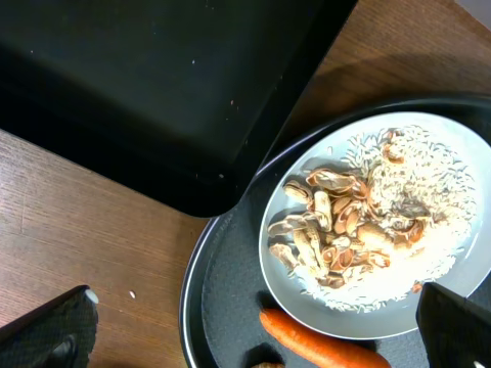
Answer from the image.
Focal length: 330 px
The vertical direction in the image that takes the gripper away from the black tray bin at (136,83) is down.
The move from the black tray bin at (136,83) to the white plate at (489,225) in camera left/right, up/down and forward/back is 25.6 centimetres right, 9.6 centimetres down and 4.2 centimetres forward.
